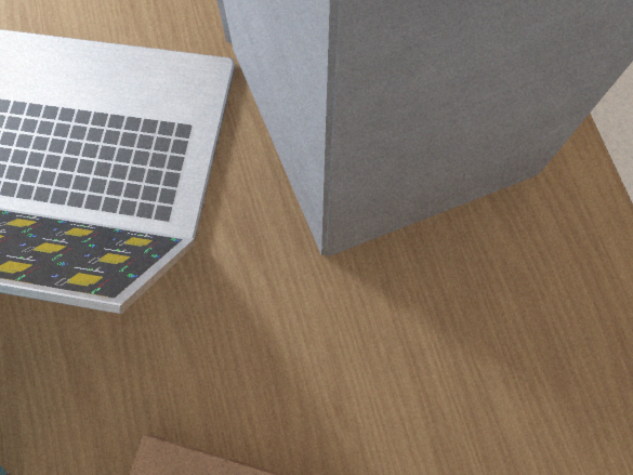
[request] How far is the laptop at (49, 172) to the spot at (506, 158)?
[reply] 45.9 centimeters.
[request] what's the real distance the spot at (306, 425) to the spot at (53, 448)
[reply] 24.2 centimeters.
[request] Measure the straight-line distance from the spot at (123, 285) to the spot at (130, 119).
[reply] 26.0 centimeters.
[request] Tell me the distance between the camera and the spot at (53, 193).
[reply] 66.2 centimeters.
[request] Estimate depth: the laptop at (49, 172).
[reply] 66.9 centimeters.
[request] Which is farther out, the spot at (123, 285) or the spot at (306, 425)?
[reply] The spot at (306, 425).
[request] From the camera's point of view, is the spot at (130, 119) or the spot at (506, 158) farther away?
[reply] The spot at (130, 119).
